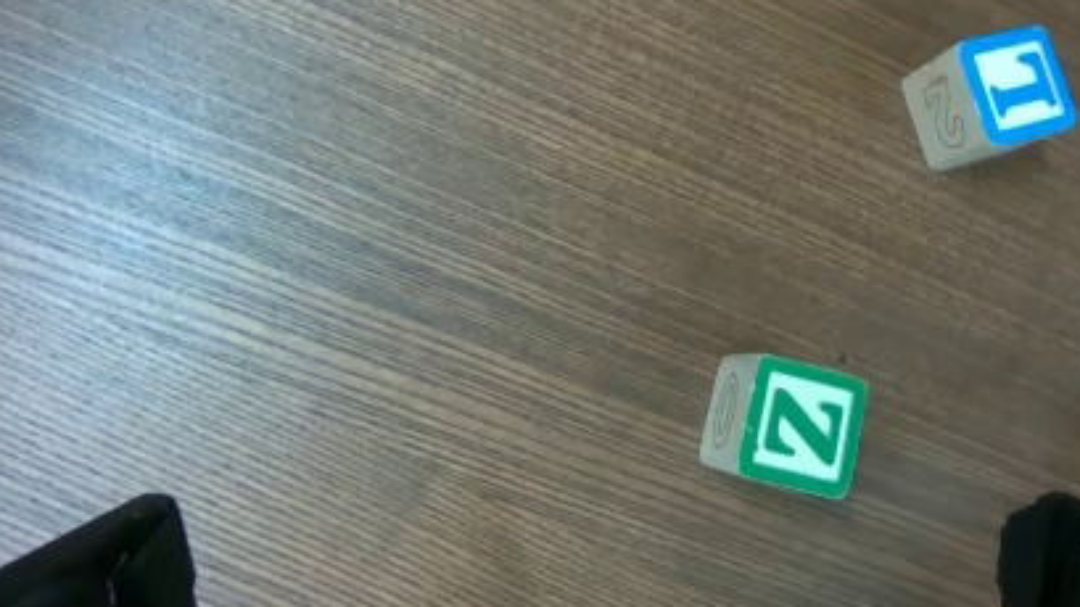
Estimate the camera's range to the green-topped cube.
A) 40 cm B) 6 cm C) 21 cm D) 11 cm
Answer:
C
Is the breadth of the green-topped cube smaller than 6 cm?
A) Yes B) No
Answer:
A
